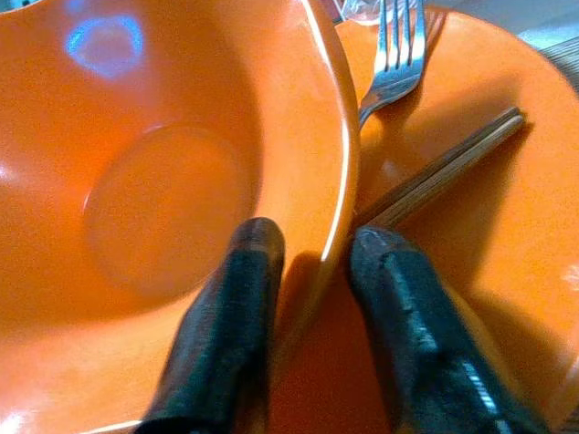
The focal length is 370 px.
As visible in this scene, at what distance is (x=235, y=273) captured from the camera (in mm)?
70

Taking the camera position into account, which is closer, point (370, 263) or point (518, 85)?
point (370, 263)

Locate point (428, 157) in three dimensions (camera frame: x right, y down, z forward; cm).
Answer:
(4.8, -2.1, 12.6)

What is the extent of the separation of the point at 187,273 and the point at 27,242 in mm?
83

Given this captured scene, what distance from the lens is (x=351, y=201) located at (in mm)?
101

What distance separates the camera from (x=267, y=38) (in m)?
0.134

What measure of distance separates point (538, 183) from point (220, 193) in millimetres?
118

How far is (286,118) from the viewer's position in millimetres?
136

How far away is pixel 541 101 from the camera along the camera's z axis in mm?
111

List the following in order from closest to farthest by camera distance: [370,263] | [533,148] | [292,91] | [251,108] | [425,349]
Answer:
[425,349] → [370,263] → [533,148] → [292,91] → [251,108]

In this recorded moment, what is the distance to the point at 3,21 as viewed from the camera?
0.533 feet

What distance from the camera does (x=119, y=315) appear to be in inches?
6.02

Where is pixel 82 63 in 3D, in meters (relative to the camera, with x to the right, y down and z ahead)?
(-0.099, -0.074, 0.175)

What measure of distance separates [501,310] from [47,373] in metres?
0.141

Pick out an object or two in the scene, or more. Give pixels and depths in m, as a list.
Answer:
- fork (399, 51): 0.155 m

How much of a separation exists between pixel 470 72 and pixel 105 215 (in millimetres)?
174

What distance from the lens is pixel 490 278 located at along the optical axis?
0.097 metres
